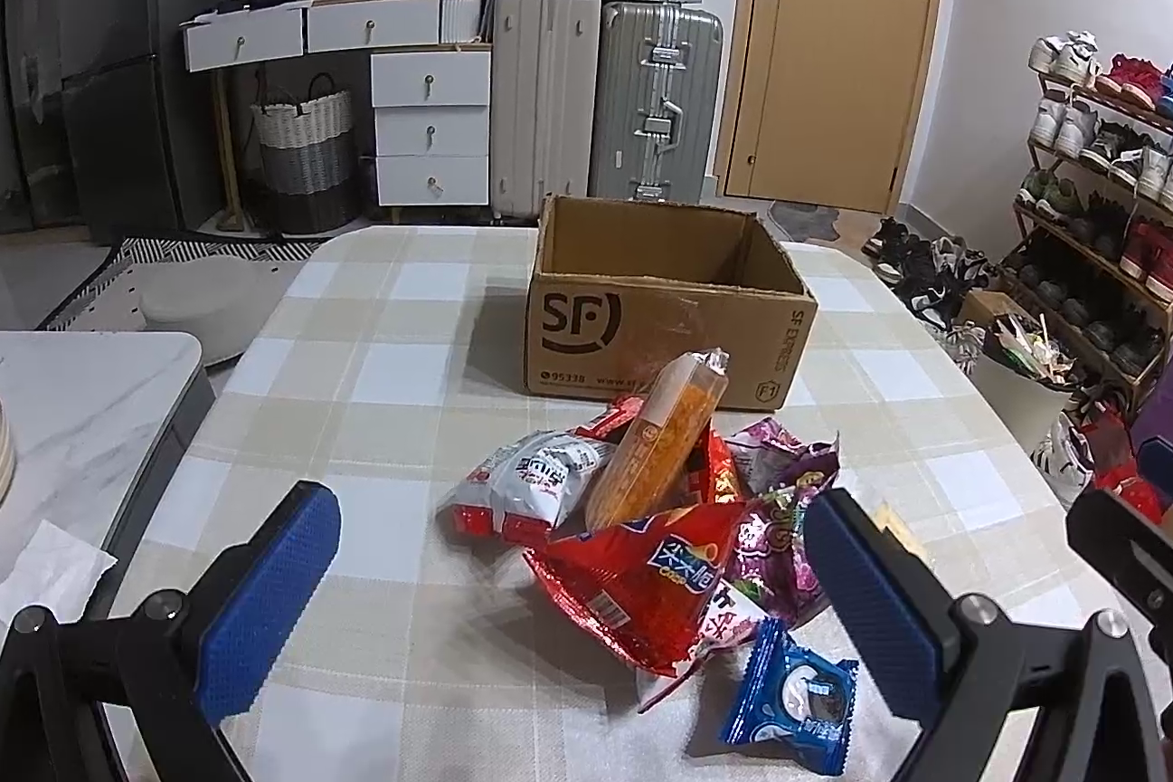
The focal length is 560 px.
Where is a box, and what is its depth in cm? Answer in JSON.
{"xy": [633, 284], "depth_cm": 38.0}
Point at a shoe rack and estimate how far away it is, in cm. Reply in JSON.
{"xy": [1035, 218], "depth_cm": 133.4}
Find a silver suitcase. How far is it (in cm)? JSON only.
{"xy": [658, 51], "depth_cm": 145.6}
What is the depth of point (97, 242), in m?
1.614
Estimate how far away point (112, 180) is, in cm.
149.0
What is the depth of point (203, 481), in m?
0.317
